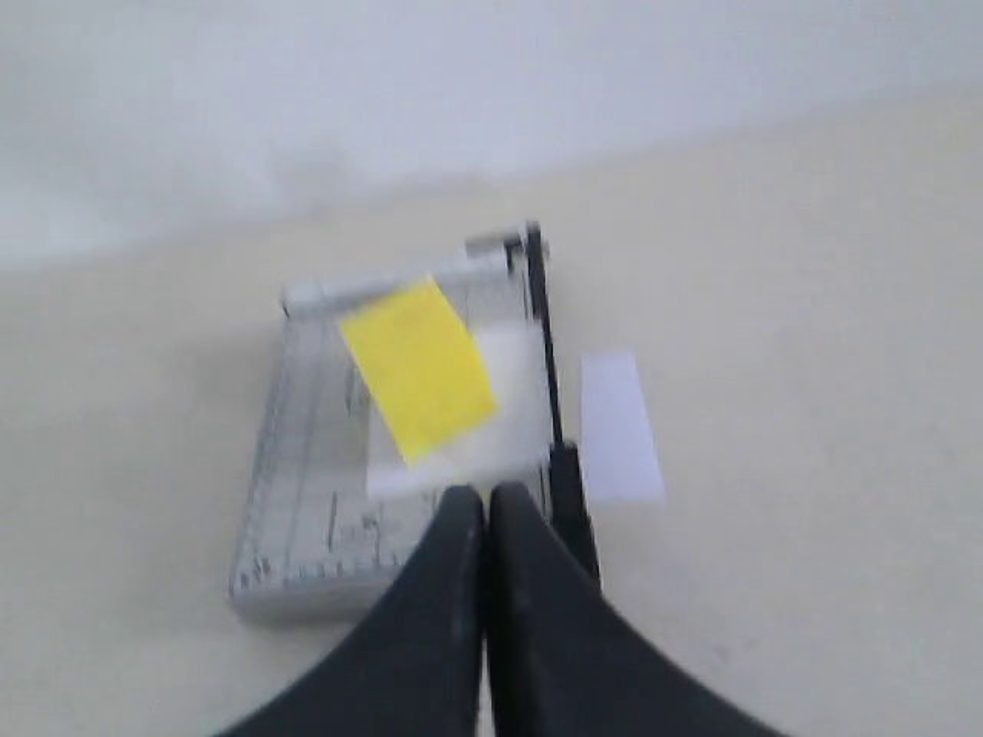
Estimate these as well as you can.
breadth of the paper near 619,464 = 4.1 centimeters
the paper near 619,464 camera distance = 44.5 centimeters
